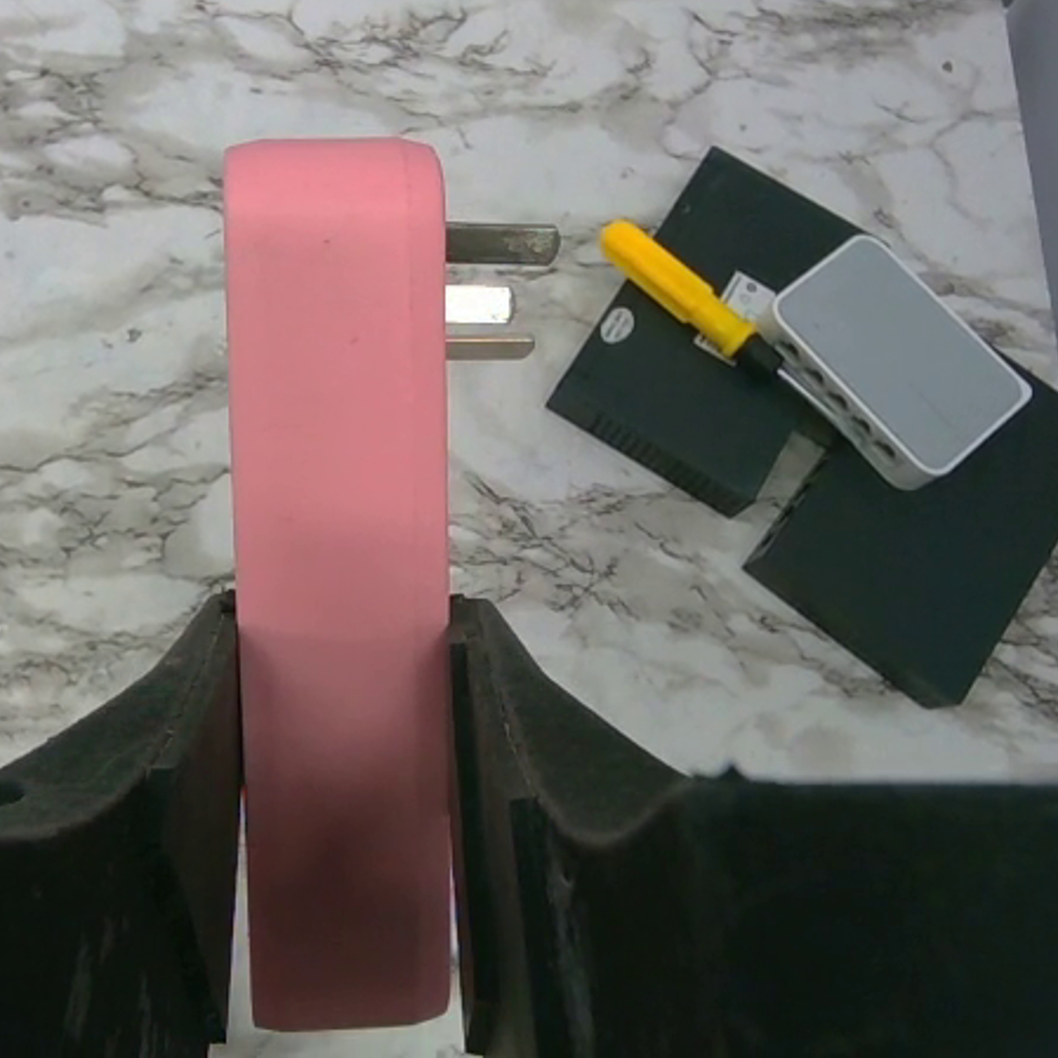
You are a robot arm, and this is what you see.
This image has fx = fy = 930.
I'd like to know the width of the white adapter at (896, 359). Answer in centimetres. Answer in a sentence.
The width across the white adapter at (896, 359) works out to 10.5 cm.
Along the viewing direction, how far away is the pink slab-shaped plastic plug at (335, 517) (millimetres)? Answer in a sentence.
Along the camera's viewing axis, the pink slab-shaped plastic plug at (335, 517) is 125 mm out.
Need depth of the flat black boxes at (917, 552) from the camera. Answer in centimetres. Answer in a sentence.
Looking through the camera, the flat black boxes at (917, 552) is about 40.1 cm away.
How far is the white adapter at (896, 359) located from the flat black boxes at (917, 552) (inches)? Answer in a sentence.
The distance from the white adapter at (896, 359) to the flat black boxes at (917, 552) is 3.4 in.
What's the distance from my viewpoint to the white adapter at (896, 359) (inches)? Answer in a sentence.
From the lens, the white adapter at (896, 359) is about 15.9 in away.
